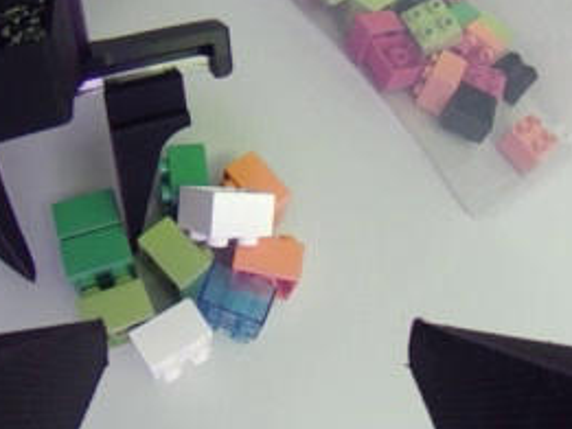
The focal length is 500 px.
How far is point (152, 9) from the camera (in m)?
0.341
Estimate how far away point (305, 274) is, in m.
0.260
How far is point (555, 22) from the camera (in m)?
0.172
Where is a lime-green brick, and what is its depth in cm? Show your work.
Location: (180, 259)
Opposite edges: (153, 227), (200, 282)
Span in pixels = √((200 - 153)² + (282 - 227)²) = 72 px
Real span ≈ 3.4 cm
Distance from the camera = focal length · real span / span in pixels = 500 · 3.4 / 72 = 23.6 cm
